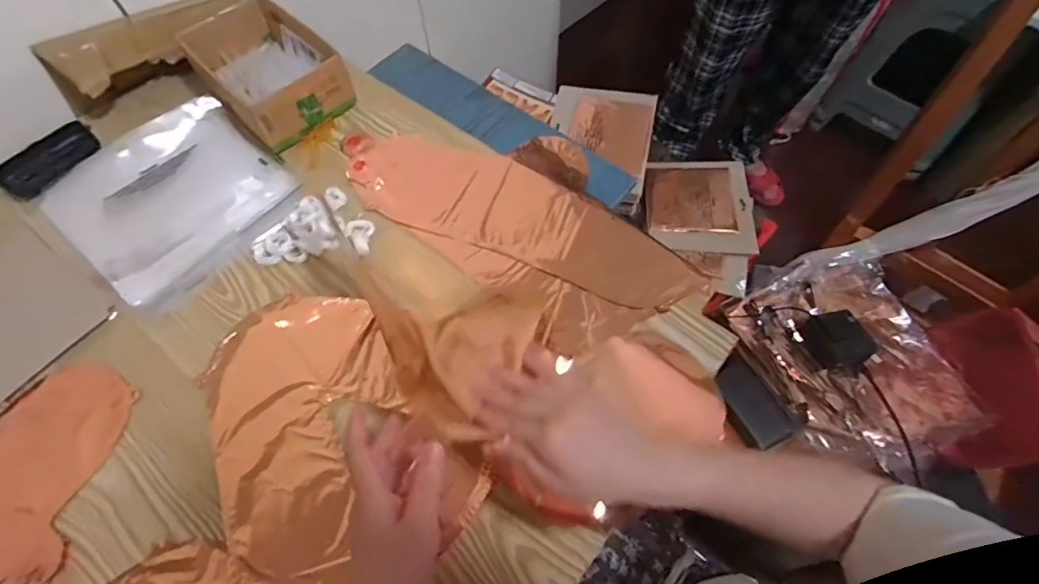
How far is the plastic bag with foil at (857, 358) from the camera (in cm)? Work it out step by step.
Edge pixels: (765, 267), (925, 483)
True span ≈ 41.8 cm
Span in pixels = √((925 − 765)² + (483 − 267)²) = 269 px
Focal length ≈ 510 px
Distance from the camera = focal length × true span / span in pixels = 510 × 41.8 / 269 = 79.2 cm
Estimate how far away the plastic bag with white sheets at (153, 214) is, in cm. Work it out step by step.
Edge pixels: (92, 265), (238, 130)
True span ≈ 22.5 cm
Span in pixels = √((238 − 92)² + (265 − 130)²) = 199 px
Distance from the camera = focal length × true span / span in pixels = 510 × 22.5 / 199 = 57.7 cm
